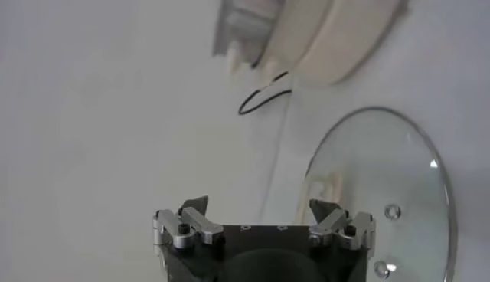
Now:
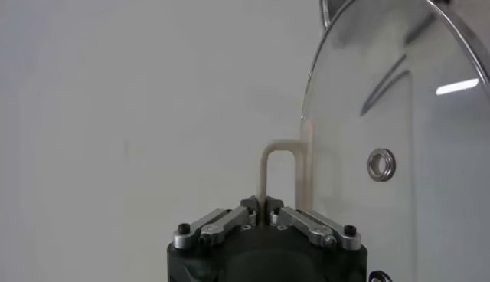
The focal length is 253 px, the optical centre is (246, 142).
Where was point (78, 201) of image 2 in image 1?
out of view
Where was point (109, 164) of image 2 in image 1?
out of view
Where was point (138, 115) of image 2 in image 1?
[38, 66]
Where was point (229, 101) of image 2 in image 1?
[132, 77]
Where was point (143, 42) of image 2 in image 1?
out of view
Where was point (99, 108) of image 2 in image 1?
out of view
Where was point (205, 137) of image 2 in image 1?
[102, 103]
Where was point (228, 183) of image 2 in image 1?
[115, 149]
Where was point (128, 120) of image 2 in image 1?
[24, 68]
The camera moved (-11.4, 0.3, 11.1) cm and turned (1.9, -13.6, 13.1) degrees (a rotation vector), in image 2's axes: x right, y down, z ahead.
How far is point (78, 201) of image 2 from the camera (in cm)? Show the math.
Same point in image 1: out of view, so can't triangulate
Estimated depth ≈ 56.9 cm
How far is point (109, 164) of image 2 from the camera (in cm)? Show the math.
Same point in image 1: out of view, so can't triangulate
Estimated depth ≈ 56.9 cm
